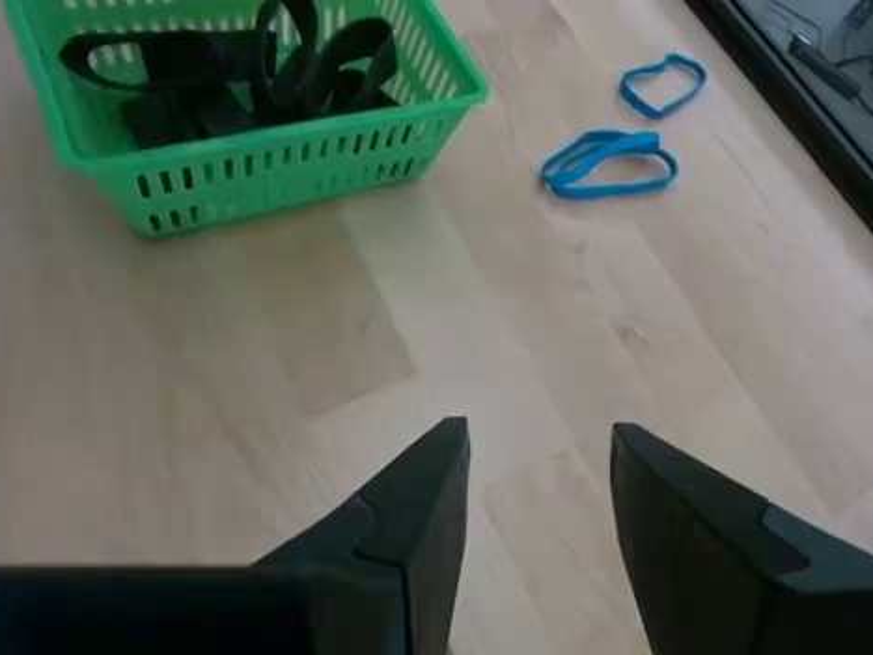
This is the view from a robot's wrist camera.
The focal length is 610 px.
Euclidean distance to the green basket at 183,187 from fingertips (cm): 17
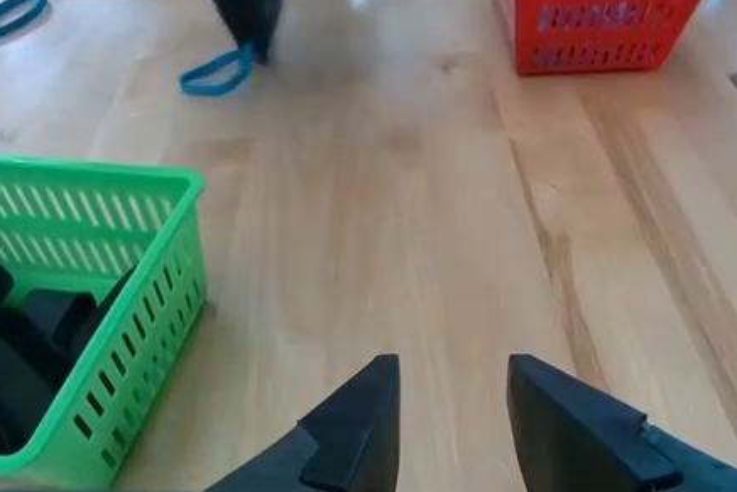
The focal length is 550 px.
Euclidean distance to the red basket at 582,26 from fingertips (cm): 27
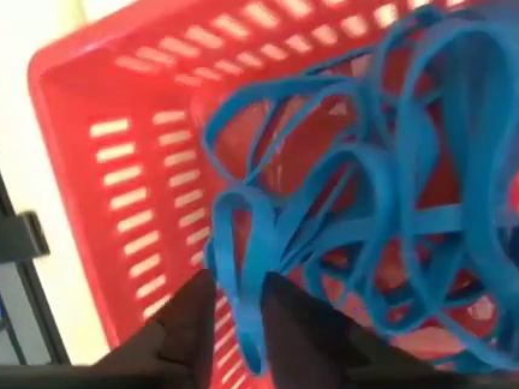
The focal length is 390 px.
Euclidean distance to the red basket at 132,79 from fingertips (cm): 6
